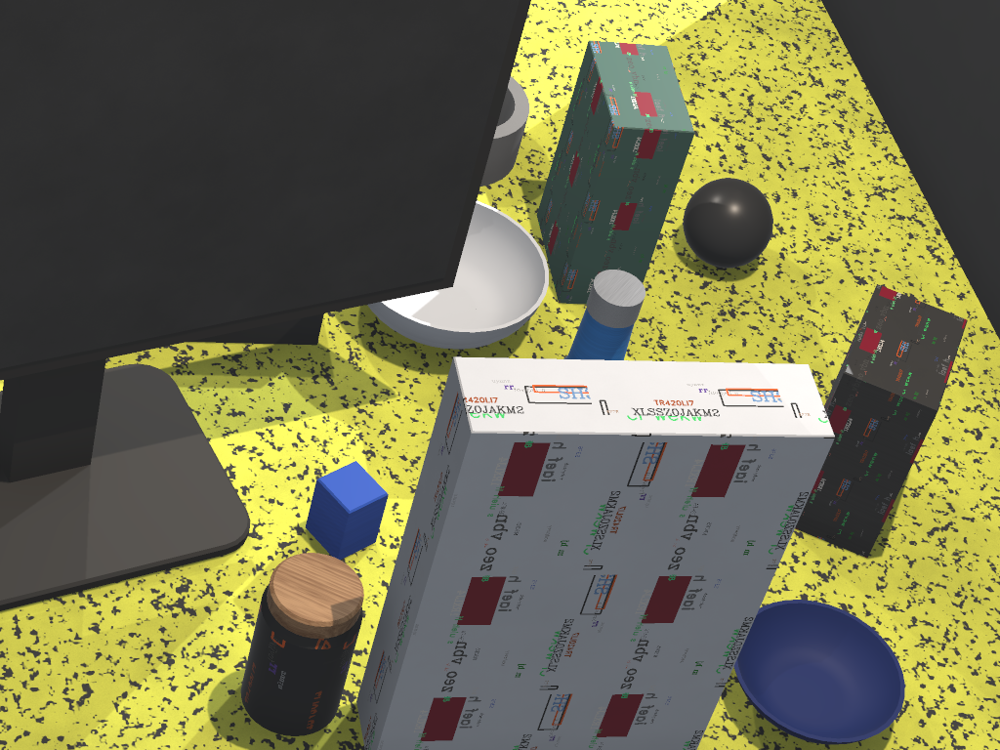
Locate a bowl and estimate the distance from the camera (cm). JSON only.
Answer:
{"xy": [819, 673], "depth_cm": 164.7}

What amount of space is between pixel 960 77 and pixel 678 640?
2.235ft

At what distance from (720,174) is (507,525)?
2.280ft

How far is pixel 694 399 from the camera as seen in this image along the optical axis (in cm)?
136.3

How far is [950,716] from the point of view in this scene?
64.99 inches

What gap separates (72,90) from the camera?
137.8 centimetres

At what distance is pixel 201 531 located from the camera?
1.613m

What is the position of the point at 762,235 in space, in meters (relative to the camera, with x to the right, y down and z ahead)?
(0.195, -0.104, 1.884)

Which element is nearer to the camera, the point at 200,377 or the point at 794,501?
the point at 794,501

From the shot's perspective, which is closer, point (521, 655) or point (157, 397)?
point (521, 655)

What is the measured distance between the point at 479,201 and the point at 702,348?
0.641 feet

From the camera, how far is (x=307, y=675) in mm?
1479

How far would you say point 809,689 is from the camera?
1635mm

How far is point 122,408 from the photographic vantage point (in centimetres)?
167.3

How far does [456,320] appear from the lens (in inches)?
71.28

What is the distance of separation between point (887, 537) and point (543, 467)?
48.5 cm

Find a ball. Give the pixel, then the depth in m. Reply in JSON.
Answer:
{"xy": [728, 223], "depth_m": 1.872}

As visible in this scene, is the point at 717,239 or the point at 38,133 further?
the point at 717,239

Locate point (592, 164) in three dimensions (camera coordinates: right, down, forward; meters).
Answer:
(0.065, -0.148, 1.782)
